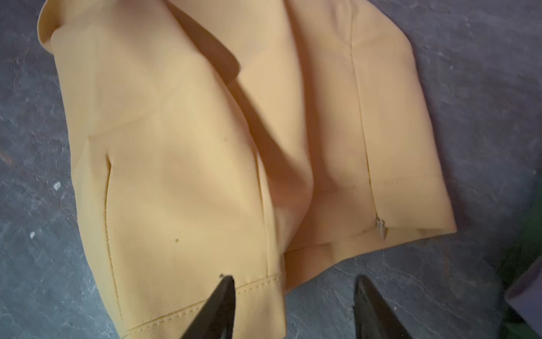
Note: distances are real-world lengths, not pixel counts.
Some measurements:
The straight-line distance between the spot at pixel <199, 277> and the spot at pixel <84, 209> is 9.3 cm.
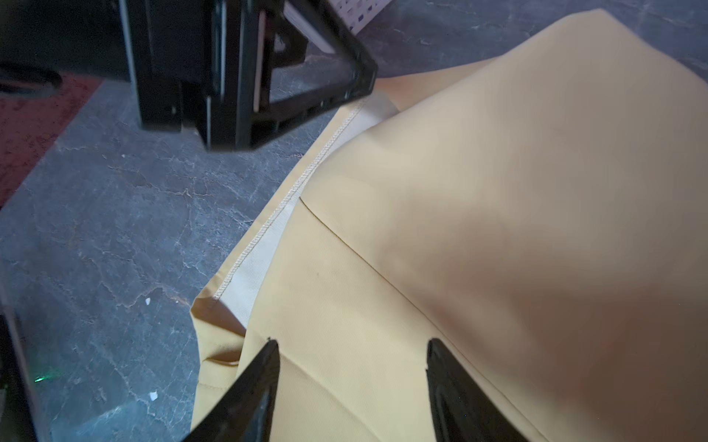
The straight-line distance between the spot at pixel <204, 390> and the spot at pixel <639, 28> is 40.4 cm.
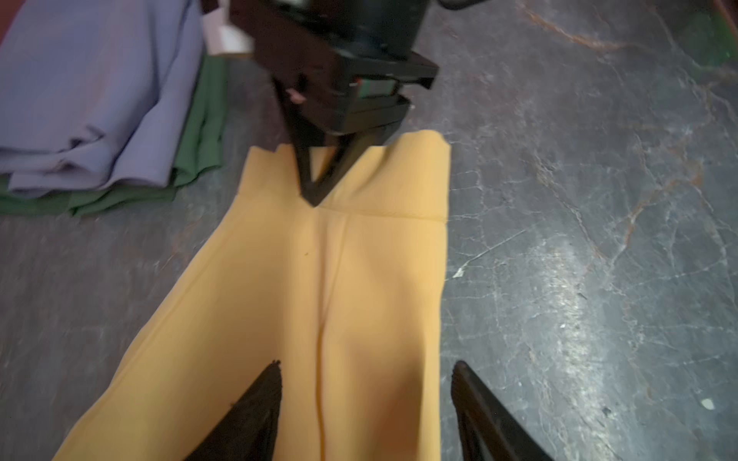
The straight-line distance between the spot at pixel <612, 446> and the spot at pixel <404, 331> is 11.3 cm.
